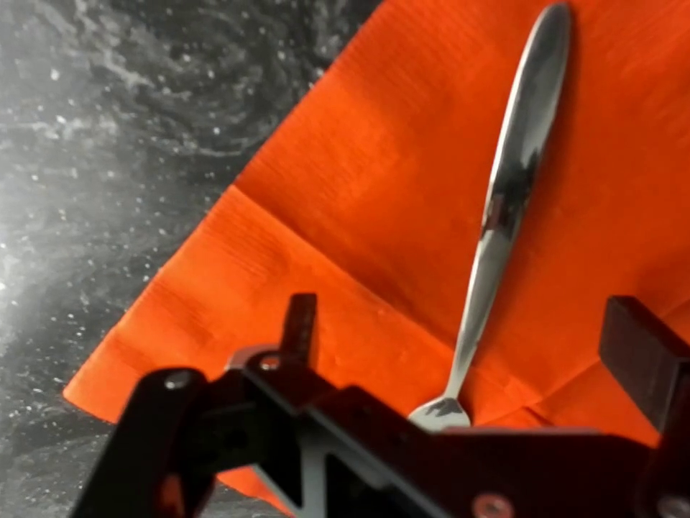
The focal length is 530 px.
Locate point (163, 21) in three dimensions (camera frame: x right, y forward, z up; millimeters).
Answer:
(-45, 132, 59)

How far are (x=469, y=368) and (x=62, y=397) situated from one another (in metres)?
0.16

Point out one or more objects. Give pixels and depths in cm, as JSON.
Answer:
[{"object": "red-orange cloth", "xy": [374, 158], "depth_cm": 14.6}, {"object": "silvery fork", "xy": [502, 211], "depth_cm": 14.5}]

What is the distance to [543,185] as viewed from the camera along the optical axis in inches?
5.75

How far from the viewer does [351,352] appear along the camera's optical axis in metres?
0.18

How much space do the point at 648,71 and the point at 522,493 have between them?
0.11m

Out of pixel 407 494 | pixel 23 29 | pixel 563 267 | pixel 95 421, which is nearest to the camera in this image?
pixel 407 494

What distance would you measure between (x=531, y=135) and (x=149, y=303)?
0.13 meters

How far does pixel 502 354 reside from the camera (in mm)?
178

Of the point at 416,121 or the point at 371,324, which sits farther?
the point at 371,324

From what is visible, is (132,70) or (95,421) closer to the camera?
(132,70)

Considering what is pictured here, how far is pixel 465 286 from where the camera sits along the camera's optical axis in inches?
6.52

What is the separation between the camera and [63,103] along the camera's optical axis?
0.477ft

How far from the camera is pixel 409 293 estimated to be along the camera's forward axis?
0.554ft

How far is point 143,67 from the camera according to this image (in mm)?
138

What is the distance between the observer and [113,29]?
5.28 inches

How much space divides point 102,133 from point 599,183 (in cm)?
13.9

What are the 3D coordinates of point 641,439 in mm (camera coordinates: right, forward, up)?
(113, 196, -69)
